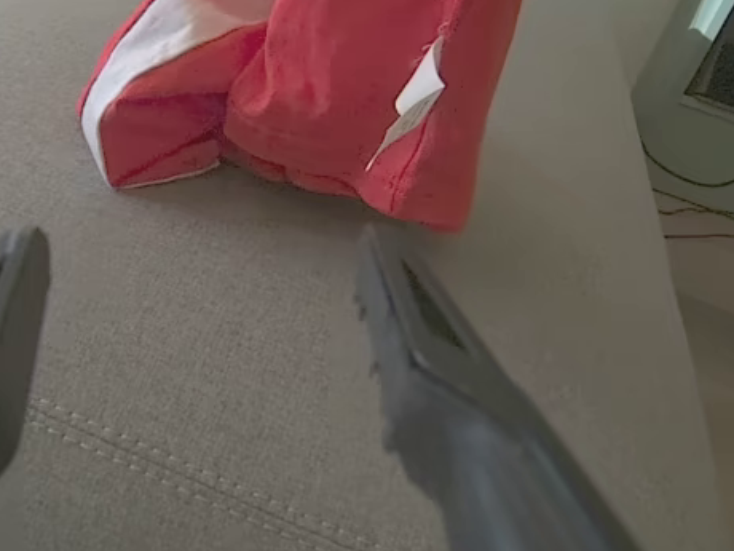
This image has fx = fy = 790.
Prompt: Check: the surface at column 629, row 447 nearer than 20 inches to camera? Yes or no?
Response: Yes

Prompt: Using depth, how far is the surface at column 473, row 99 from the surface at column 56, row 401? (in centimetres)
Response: 20.2 centimetres

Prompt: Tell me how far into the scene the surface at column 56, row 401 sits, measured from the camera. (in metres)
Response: 0.291 metres

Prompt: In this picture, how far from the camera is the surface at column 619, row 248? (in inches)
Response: 18.7 inches

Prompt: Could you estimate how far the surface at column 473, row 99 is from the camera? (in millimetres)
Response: 319 millimetres

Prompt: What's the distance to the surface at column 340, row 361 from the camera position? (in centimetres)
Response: 33.0 centimetres

